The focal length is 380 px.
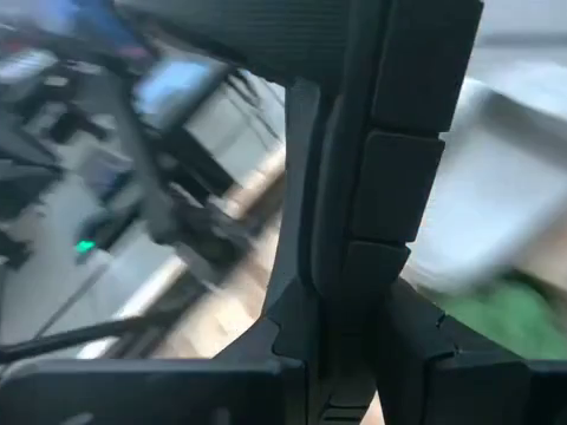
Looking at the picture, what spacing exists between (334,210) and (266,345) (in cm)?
3.0

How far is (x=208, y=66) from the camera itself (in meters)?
1.06

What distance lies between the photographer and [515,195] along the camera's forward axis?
0.27 m

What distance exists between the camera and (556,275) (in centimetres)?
25.9

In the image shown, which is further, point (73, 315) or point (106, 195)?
point (73, 315)

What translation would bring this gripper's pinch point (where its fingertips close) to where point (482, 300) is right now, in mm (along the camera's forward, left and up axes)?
(158, -126, -44)

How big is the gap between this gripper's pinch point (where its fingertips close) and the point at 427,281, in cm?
18.7

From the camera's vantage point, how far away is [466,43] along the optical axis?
5.9cm

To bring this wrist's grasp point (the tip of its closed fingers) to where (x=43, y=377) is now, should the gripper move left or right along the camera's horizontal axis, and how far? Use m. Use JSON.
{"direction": "left", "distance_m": 0.039}

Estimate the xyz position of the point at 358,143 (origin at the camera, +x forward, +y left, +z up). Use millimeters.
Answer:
(71, -14, 13)

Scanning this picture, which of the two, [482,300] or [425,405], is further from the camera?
[482,300]

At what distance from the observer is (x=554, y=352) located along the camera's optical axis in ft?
0.76

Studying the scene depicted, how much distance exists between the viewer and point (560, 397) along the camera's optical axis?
3.5 cm

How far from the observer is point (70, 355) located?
64.8 cm

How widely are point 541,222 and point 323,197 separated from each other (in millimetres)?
259

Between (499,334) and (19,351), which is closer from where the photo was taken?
(499,334)

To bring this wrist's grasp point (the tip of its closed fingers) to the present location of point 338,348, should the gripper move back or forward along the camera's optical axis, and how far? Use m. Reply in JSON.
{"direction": "back", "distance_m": 0.020}

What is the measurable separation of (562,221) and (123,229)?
0.94 m

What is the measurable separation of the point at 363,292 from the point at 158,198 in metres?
0.59

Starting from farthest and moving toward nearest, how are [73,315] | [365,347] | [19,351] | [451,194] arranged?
[73,315], [19,351], [451,194], [365,347]

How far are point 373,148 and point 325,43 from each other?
0.068 ft

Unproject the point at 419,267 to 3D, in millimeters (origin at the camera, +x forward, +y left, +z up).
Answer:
(272, -99, -40)

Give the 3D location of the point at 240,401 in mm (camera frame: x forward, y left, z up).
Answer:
(37, 4, -18)

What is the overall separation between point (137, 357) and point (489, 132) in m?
0.65

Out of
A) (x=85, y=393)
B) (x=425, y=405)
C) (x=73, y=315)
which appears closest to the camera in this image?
(x=85, y=393)

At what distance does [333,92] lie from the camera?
7.2 cm

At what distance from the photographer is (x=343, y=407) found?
98mm
